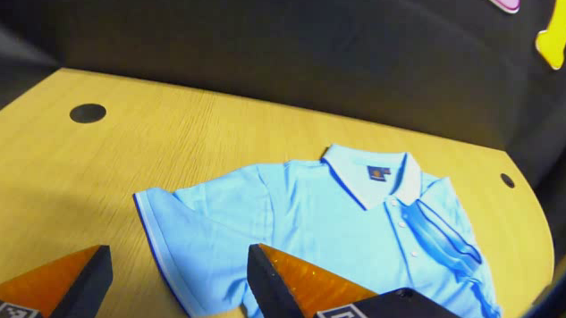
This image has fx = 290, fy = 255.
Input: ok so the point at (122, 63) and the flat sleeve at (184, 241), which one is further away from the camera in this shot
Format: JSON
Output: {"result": "point at (122, 63)"}
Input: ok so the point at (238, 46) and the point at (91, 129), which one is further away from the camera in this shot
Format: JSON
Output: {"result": "point at (238, 46)"}
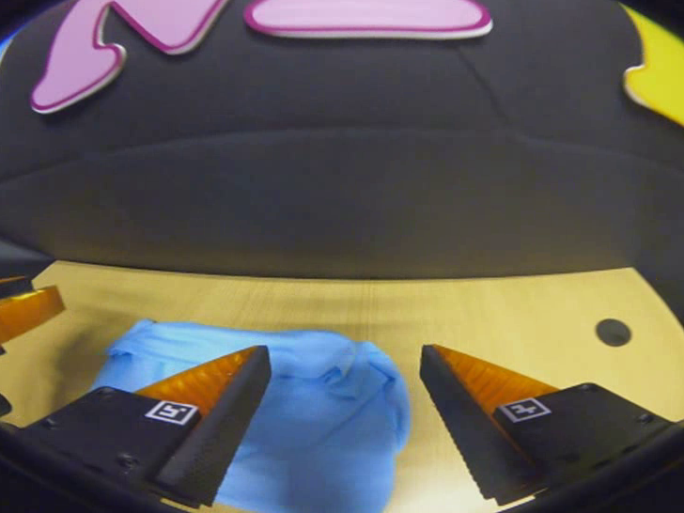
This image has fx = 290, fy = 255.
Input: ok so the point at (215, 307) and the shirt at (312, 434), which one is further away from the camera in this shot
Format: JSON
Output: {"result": "point at (215, 307)"}
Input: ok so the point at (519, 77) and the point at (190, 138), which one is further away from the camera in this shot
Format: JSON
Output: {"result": "point at (190, 138)"}
